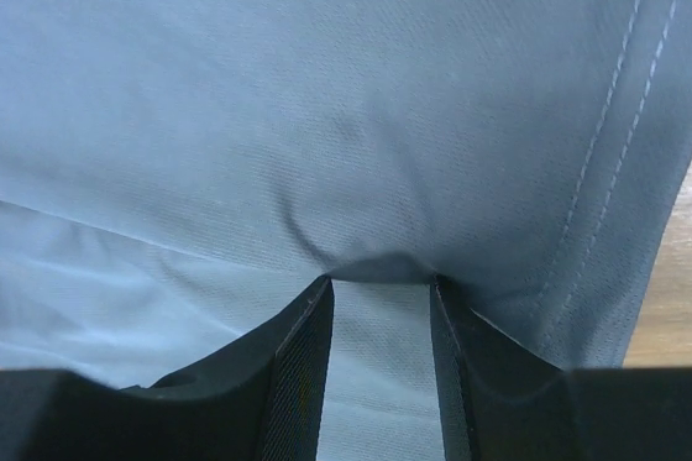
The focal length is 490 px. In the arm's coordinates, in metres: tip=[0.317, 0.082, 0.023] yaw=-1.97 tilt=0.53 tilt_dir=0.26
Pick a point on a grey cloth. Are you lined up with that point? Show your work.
Grey cloth: at (245, 111)
Where the gripper would land: (389, 271)
Offset right in the picture ≈ -0.045 m
Offset up in the picture ≈ 0.049 m
Picture right, in the arm's axes = (cos(yaw), sin(yaw)) = (cos(-1.97), sin(-1.97)) = (-0.389, -0.921)
Picture up, in the arm's axes = (-sin(yaw), cos(yaw)) = (0.921, -0.389)
Move = offset right * picture right + offset up * picture up = -0.045 * (-0.389, -0.921) + 0.049 * (0.921, -0.389) = (0.063, 0.022) m
Goal = tip + move = (0.317, 0.082) + (0.063, 0.022) = (0.380, 0.104) m
Distance to move = sqrt(0.063^2 + 0.022^2) = 0.067 m
Lined up (within 0.02 m)? 0.067 >= 0.02, so no
